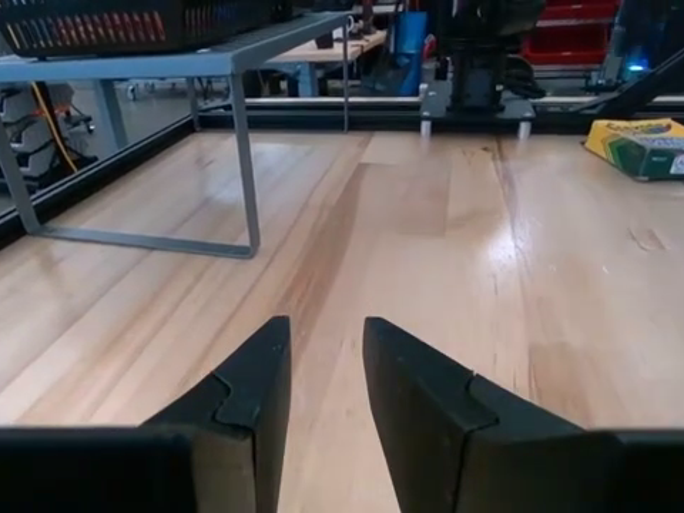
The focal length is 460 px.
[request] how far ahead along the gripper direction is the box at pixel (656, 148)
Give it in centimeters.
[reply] roughly 29.5 centimeters
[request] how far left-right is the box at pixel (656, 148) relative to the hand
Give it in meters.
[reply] right by 0.297 meters
